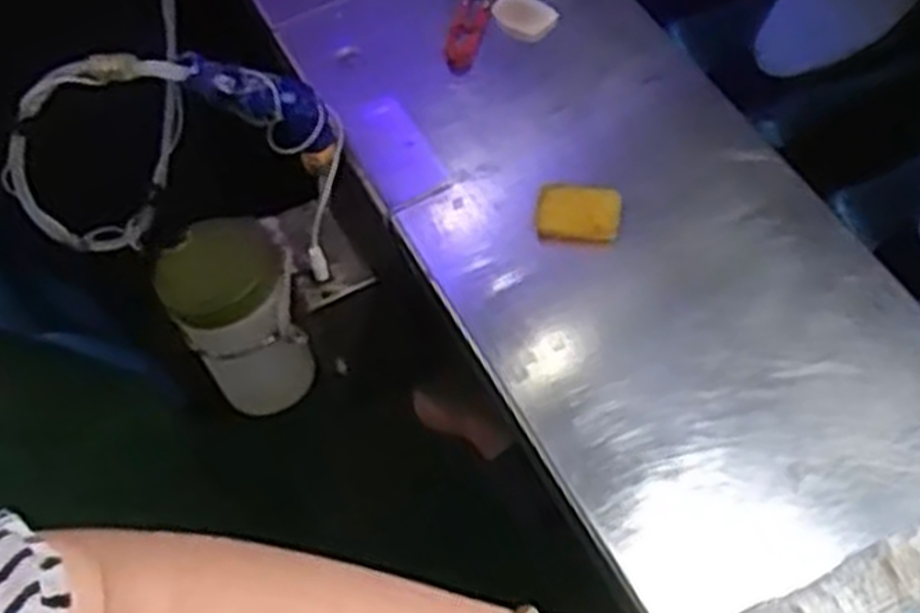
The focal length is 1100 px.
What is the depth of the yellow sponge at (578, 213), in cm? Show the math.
Opposite edges: (533, 213), (622, 213)
Actual span ≈ 5.4 cm
Apparent span = 622 - 533 = 89 px
Depth = focal length · actual span / apparent span = 1100 · 5.4 / 89 = 66.7 cm
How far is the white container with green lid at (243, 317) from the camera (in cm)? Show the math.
Opposite edges: (190, 226), (298, 403)
Actual span ≈ 14.3 cm
Apparent span = √((298 - 190)² + (403 - 226)²) = 207 px
Depth = focal length · actual span / apparent span = 1100 · 14.3 / 207 = 76.0 cm
